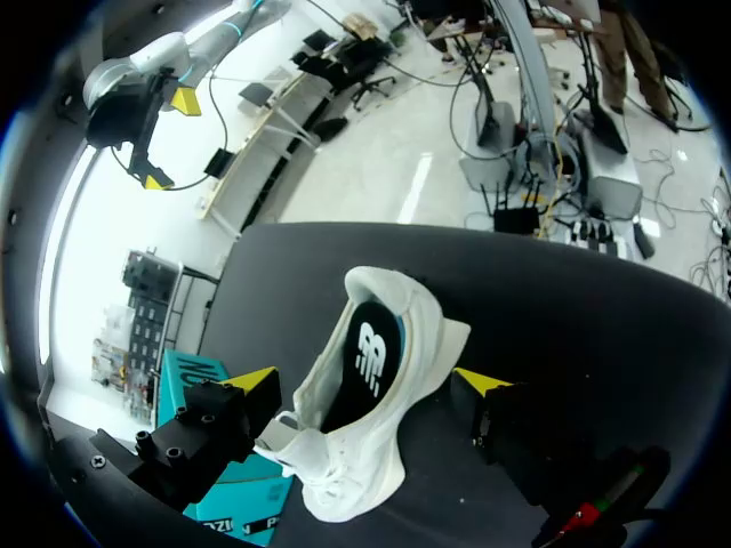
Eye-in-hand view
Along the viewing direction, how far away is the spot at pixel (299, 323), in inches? Around 14.5 inches.
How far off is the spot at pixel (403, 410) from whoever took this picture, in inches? Around 6.3 inches.
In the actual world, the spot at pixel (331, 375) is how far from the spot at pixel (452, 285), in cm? Around 14.9 centimetres.
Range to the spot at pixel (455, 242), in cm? Around 25.6 centimetres.
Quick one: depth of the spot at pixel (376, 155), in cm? Around 179.4 centimetres.
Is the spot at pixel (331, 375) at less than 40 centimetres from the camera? Yes.
